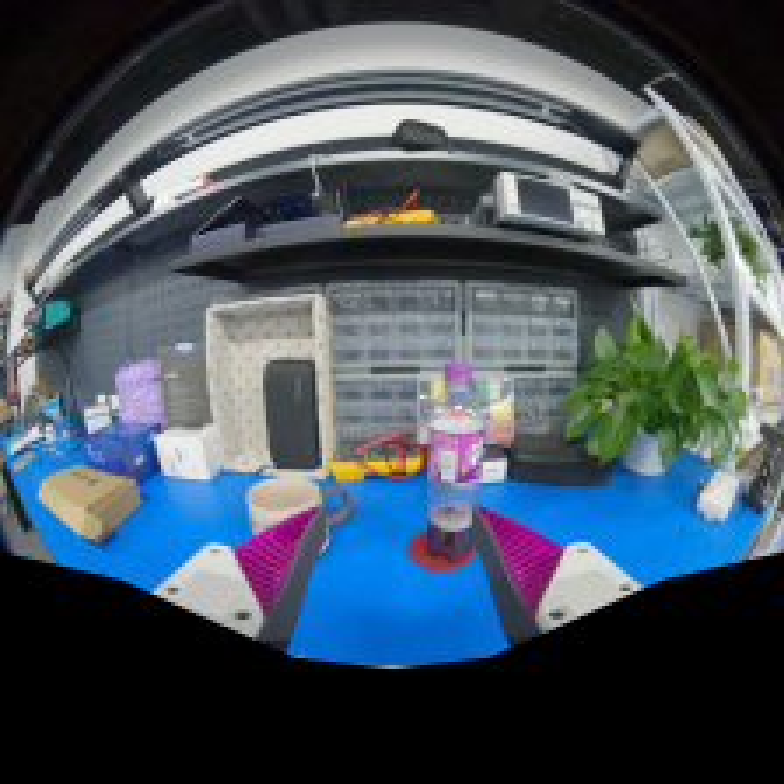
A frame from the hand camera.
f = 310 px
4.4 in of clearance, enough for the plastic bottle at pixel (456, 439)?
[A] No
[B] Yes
[B] Yes
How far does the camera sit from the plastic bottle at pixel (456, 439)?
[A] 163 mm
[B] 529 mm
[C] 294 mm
[C] 294 mm
